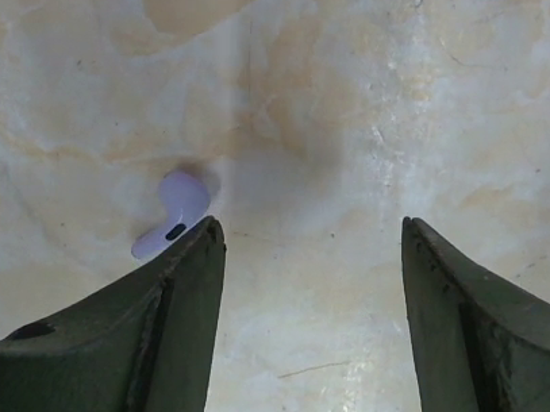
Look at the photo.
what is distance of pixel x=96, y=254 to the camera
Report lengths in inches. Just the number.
6.9

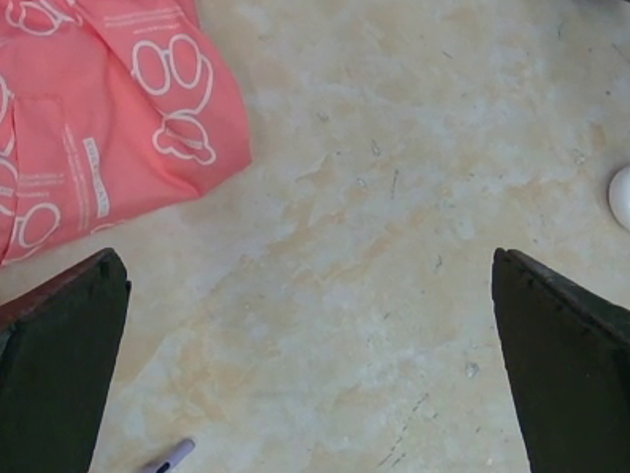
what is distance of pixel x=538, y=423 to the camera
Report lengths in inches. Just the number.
4.8

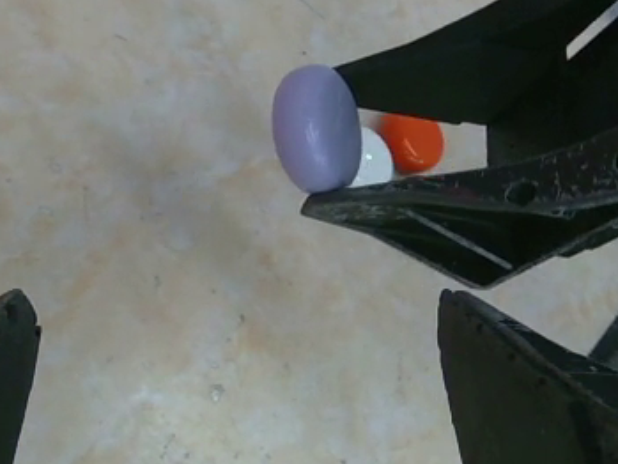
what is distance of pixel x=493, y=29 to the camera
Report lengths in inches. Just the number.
9.8

